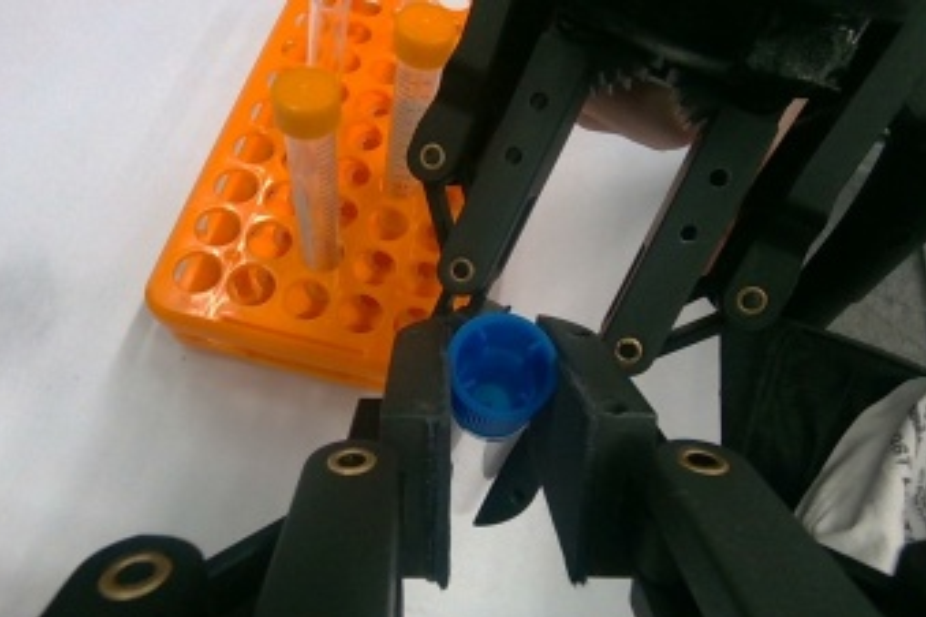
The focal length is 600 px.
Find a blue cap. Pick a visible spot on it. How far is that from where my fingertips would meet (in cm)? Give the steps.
Where the fingertips would meet: at (487, 367), depth ≈ 11.4 cm
Blue cap: at (501, 375), depth ≈ 8.9 cm
Ahead = object depth − fingertip depth = 8.9 − 11.4 = -2.5 cm
Right of the fingertips ≈ 0.0 cm
Down from the fingertips ≈ 0.0 cm
Distance = √(ahead² + right² + down²) = √((-2.5)² + 0.0² + 0.0²) = 2.5 cm
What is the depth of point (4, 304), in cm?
27.2
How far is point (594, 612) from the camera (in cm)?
24.7
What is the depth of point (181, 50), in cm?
35.1
